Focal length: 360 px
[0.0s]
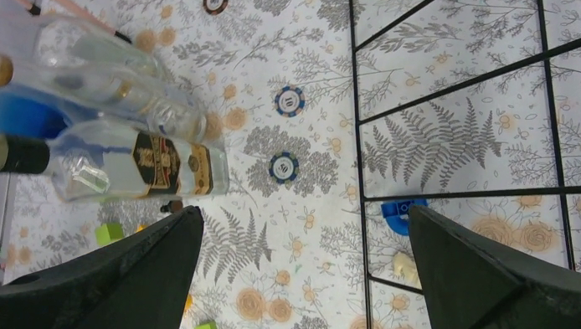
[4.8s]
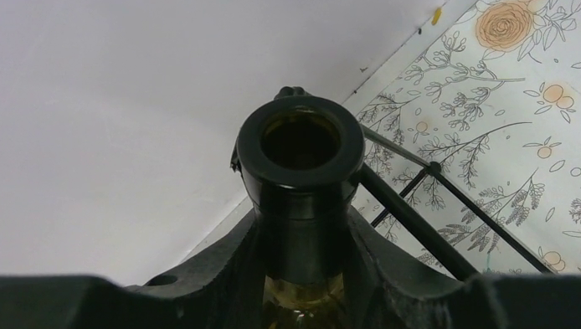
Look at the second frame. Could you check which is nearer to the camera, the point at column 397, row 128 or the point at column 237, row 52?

Of the two, the point at column 397, row 128 and the point at column 237, row 52, the one nearest the camera is the point at column 237, row 52.

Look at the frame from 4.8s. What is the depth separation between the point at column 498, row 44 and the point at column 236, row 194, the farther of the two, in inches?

The range offset of the point at column 236, row 194 beyond the point at column 498, row 44 is 4.6 in.

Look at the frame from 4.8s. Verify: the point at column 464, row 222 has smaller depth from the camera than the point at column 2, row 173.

no

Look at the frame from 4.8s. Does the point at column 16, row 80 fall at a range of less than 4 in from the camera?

no

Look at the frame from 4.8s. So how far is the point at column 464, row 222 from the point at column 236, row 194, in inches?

The point at column 464, row 222 and the point at column 236, row 194 are 8.9 in apart.

